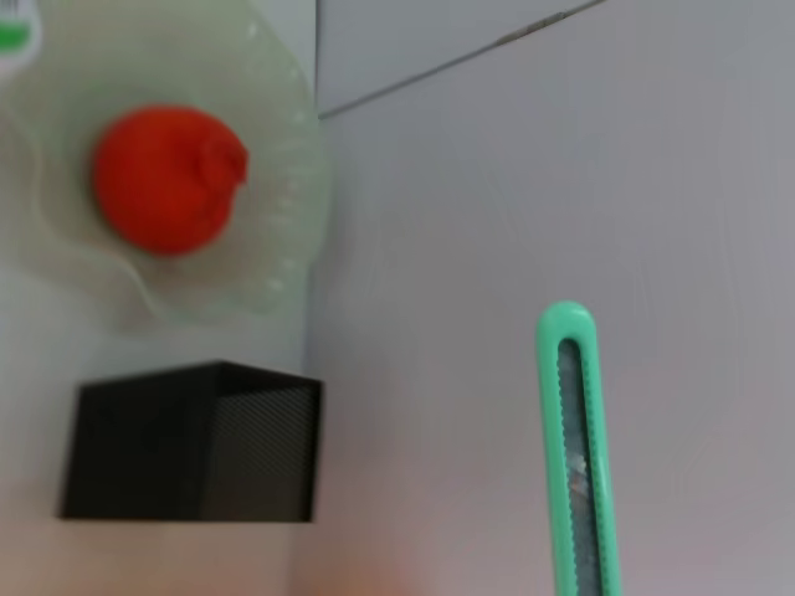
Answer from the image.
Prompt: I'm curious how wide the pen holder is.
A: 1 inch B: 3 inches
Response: B: 3 inches

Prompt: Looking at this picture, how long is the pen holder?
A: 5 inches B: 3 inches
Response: A: 5 inches

